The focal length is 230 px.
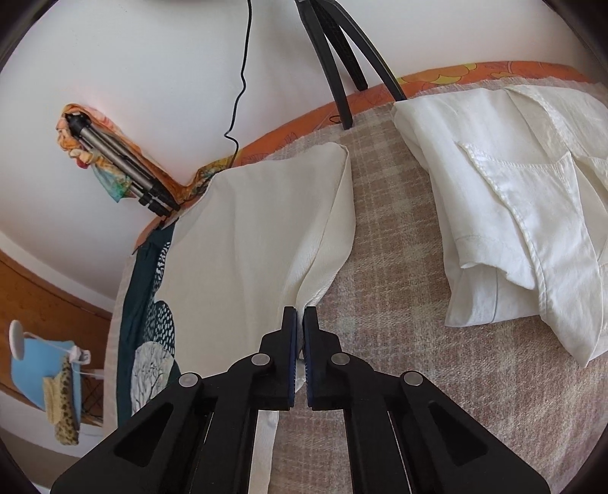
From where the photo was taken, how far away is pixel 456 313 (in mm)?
86

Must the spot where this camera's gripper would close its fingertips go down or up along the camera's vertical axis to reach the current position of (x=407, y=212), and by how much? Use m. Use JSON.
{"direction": "up", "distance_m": 0.062}

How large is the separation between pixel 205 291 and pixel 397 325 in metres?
0.182

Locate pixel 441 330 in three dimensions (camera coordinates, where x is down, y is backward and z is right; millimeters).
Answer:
(40, -99, 73)

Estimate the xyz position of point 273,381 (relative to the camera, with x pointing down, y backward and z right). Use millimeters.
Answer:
(42, -67, -9)

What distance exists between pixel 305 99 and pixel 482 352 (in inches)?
13.73

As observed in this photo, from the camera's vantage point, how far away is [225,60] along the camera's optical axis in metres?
0.226

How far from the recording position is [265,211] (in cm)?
21.8

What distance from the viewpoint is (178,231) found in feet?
1.119

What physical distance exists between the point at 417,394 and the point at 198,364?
185 millimetres

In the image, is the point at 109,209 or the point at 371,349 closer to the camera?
the point at 371,349

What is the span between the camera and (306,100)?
289 mm

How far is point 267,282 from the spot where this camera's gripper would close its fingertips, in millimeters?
52

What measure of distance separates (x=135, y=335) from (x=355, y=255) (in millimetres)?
350

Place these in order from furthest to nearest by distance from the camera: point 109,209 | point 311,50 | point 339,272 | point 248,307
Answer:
point 109,209
point 311,50
point 248,307
point 339,272

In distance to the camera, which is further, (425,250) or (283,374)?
(425,250)

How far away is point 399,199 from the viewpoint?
0.481ft

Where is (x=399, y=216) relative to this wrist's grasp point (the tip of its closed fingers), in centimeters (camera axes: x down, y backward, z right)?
(-5.9, -1.2, 6.4)

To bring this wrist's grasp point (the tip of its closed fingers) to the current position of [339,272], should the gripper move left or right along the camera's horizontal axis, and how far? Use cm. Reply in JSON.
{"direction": "right", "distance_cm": 2.5}

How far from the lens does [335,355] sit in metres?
0.076

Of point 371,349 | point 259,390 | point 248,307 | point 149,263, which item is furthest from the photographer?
point 149,263

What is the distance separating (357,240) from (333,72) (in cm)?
17.4

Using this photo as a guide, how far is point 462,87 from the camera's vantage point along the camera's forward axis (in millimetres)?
161

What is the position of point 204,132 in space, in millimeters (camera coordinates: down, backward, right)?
(-198, -332, -159)

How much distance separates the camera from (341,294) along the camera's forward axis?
0.139m

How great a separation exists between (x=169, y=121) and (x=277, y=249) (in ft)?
1.043
